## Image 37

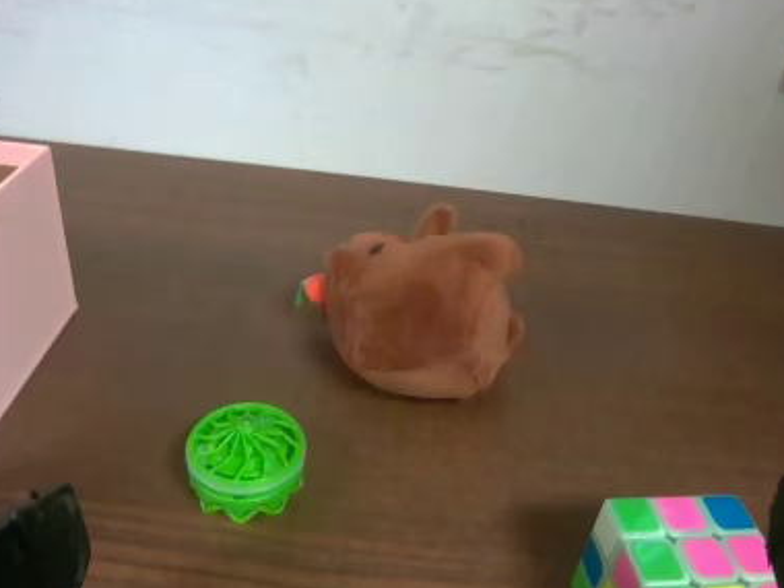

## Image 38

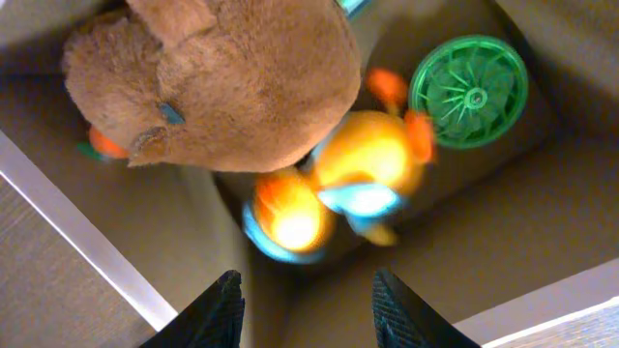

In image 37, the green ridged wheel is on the left.
